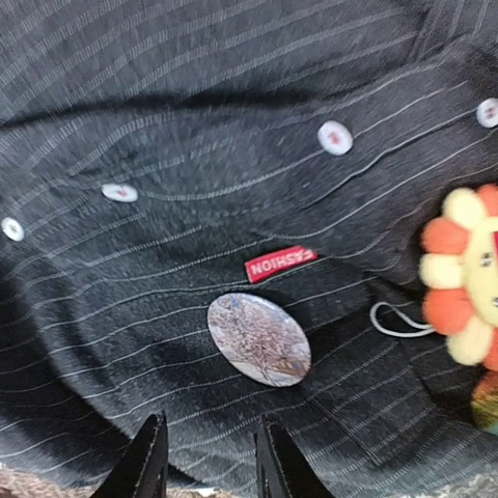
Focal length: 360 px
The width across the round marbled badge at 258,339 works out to 1.8in.
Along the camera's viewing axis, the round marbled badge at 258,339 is 5.2in out.
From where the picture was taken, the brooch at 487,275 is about 3.7in away.
